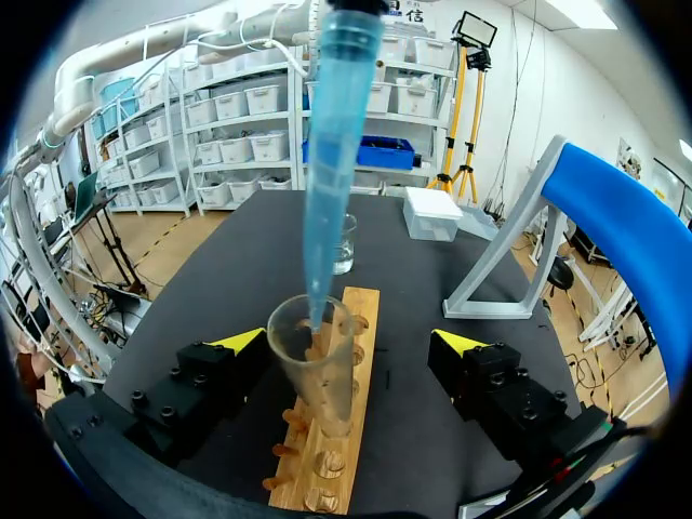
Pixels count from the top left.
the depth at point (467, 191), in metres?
2.10 meters
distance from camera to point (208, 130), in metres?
1.94 meters
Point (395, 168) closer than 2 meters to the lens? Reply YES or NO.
YES
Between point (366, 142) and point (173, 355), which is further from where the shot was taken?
point (366, 142)
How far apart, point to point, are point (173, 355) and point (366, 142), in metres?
2.04 meters
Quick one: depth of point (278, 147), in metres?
1.63 meters
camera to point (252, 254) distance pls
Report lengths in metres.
0.40 meters
